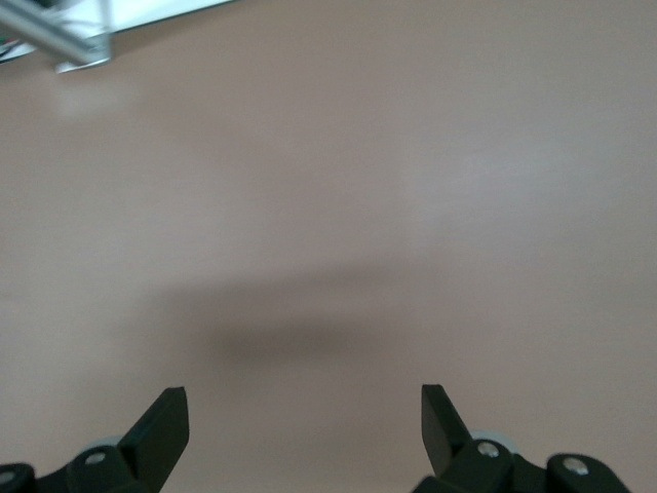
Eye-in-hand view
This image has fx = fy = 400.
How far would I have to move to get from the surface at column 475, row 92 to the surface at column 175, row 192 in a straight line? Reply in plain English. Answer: A string stretched from the surface at column 475, row 92 to the surface at column 175, row 192 would measure 43.6 cm.
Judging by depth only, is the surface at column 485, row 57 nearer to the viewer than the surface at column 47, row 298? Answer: yes
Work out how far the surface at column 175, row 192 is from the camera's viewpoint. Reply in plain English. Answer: From the viewpoint of this photo, the surface at column 175, row 192 is 58.9 cm away.
